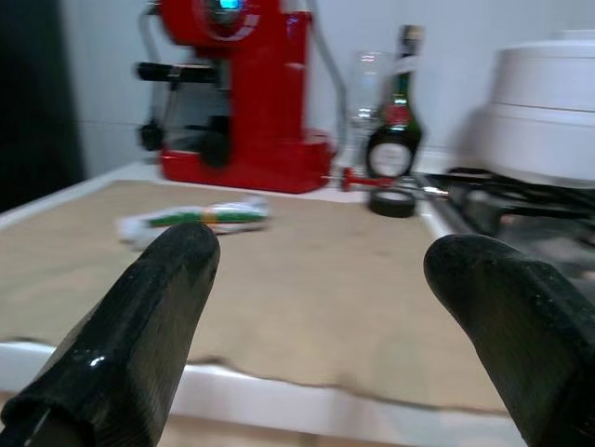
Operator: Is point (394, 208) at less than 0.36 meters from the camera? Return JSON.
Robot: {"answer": false}
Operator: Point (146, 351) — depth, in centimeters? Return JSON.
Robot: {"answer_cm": 6.1}
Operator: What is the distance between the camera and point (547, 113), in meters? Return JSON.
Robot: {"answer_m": 0.455}
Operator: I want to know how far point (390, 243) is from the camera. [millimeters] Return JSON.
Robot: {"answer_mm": 375}
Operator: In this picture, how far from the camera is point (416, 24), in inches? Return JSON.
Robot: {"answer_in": 24.0}
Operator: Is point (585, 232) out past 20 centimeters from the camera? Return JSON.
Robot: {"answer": true}
